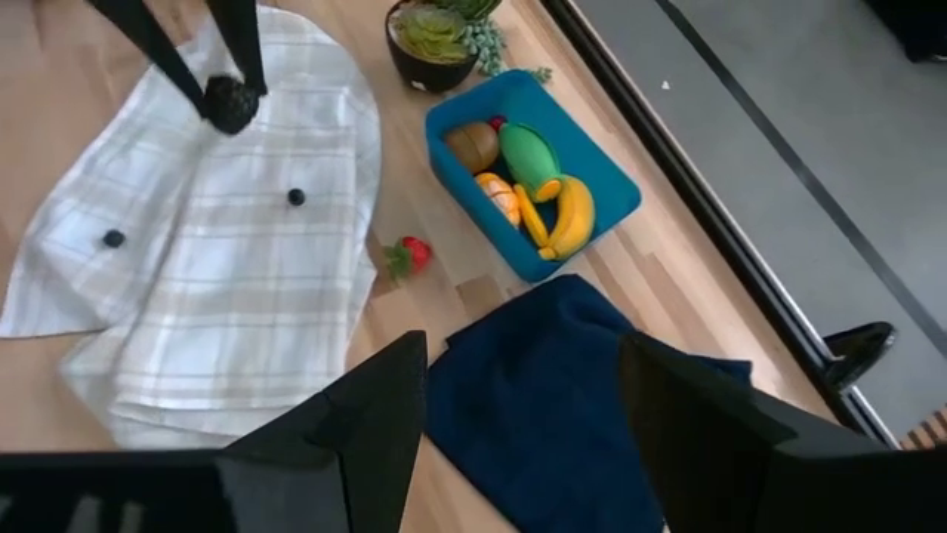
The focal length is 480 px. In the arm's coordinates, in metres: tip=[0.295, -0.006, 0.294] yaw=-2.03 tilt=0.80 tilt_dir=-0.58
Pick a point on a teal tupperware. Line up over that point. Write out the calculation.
Teal tupperware: pixel (601, 188)
Going straight down, the gripper lands at: (447, 450)
Gap right in the picture ~ 0.141 m
Gap up in the picture ~ 0.240 m
Picture right, in the arm's axes = (cos(yaw), sin(yaw)) = (cos(-2.03), sin(-2.03)) = (-0.443, -0.896)
Picture up, in the arm's axes = (-sin(yaw), cos(yaw)) = (0.896, -0.443)
Move = gap right * picture right + gap up * picture up = 0.141 * (-0.443, -0.896) + 0.240 * (0.896, -0.443) = (0.153, -0.233) m
New position = tip + move = (0.295, -0.006) + (0.153, -0.233) = (0.448, -0.239) m
Length of the move = sqrt(0.153**2 + (-0.233)**2) = 0.279 m
Lined up to begin with (within 0.02 m)? 0.279 >= 0.02, so no
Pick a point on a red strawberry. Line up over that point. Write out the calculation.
Red strawberry: pixel (412, 255)
Going straight down, the gripper lands at: (447, 450)
Gap right in the picture ~ -0.037 m
Gap up in the picture ~ 0.154 m
Picture right, in the arm's axes = (cos(yaw), sin(yaw)) = (cos(-2.03), sin(-2.03)) = (-0.443, -0.896)
Picture up, in the arm's axes = (-sin(yaw), cos(yaw)) = (0.896, -0.443)
Move = gap right * picture right + gap up * picture up = -0.037 * (-0.443, -0.896) + 0.154 * (0.896, -0.443) = (0.154, -0.035) m
New position = tip + move = (0.295, -0.006) + (0.154, -0.035) = (0.449, -0.041) m
Length of the move = sqrt(0.154**2 + (-0.035)**2) = 0.158 m
Lined up to begin with (within 0.02 m)? 0.158 >= 0.02, so no
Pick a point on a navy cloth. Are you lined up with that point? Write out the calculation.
Navy cloth: pixel (570, 393)
Going straight down, the gripper lands at: (447, 450)
Gap right in the picture ~ 0.102 m
Gap up in the picture ~ 0.046 m
Picture right, in the arm's axes = (cos(yaw), sin(yaw)) = (cos(-2.03), sin(-2.03)) = (-0.443, -0.896)
Picture up, in the arm's axes = (-sin(yaw), cos(yaw)) = (0.896, -0.443)
Move = gap right * picture right + gap up * picture up = 0.102 * (-0.443, -0.896) + 0.046 * (0.896, -0.443) = (-0.004, -0.112) m
New position = tip + move = (0.295, -0.006) + (-0.004, -0.112) = (0.291, -0.118) m
Length of the move = sqrt((-0.004)**2 + (-0.112)**2) = 0.112 m
Lined up (within 0.02 m)? 0.112 >= 0.02, so no
